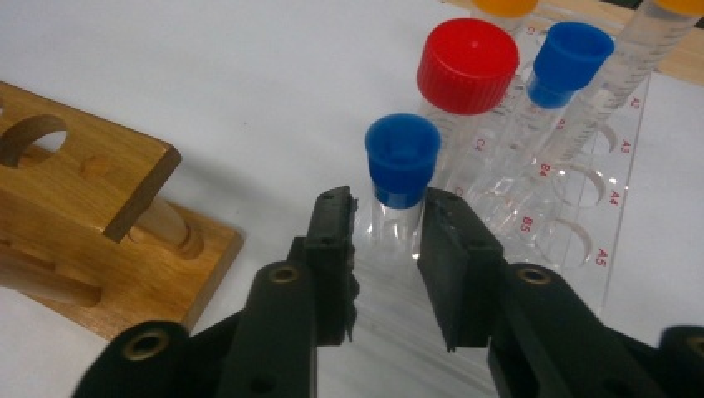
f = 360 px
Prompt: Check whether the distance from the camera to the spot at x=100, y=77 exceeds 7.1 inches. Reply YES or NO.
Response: YES.

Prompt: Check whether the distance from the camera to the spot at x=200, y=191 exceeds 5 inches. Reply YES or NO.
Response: YES.

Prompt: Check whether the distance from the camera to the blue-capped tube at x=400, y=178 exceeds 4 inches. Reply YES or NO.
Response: NO.

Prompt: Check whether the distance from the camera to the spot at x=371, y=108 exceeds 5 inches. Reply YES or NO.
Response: YES.

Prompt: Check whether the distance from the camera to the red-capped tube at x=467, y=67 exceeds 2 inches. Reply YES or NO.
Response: YES.

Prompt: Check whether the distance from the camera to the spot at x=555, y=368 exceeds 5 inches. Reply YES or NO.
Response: NO.

